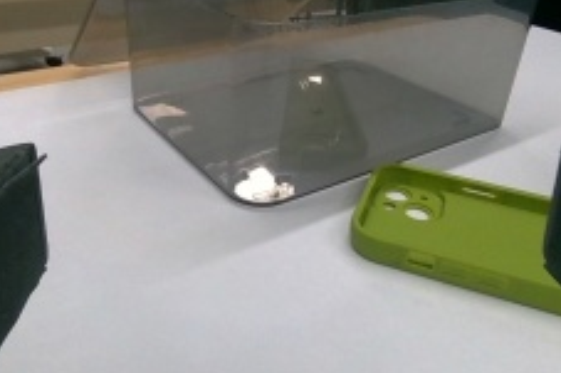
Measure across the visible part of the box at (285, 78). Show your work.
Actual size ≈ 25.5 cm
Opposite edges: (131, 82), (514, 73)
Size in the image = sqrt((514 - 131)^2 + (82 - 73)^2) = 383 px
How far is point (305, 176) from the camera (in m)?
0.28
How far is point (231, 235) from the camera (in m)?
0.26
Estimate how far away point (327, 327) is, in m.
0.21
